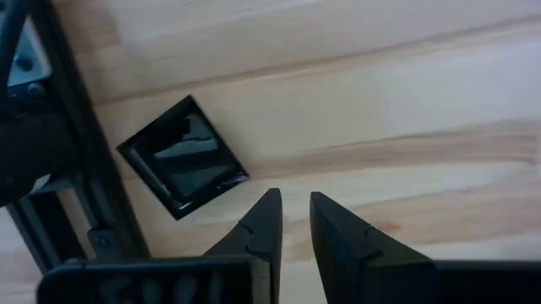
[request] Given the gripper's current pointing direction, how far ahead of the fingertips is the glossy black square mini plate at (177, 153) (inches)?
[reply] 3.1
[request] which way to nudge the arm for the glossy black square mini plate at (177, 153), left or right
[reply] left
